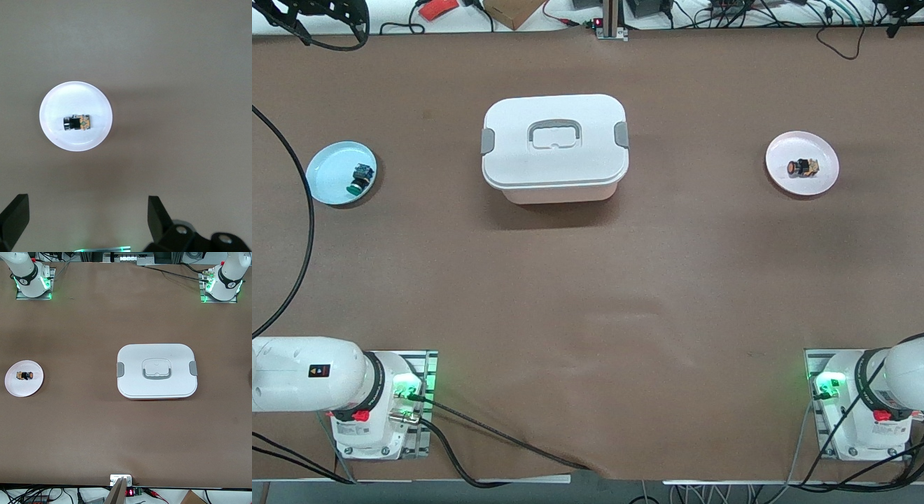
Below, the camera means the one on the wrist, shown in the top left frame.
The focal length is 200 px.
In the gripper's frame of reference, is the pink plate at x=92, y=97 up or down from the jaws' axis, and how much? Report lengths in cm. 9.3 cm up
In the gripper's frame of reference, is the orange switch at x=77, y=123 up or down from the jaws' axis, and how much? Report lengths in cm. 2.9 cm up
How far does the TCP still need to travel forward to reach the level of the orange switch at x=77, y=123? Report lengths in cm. ~35.2 cm
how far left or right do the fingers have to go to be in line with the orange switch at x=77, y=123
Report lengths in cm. 5.1 cm to the left
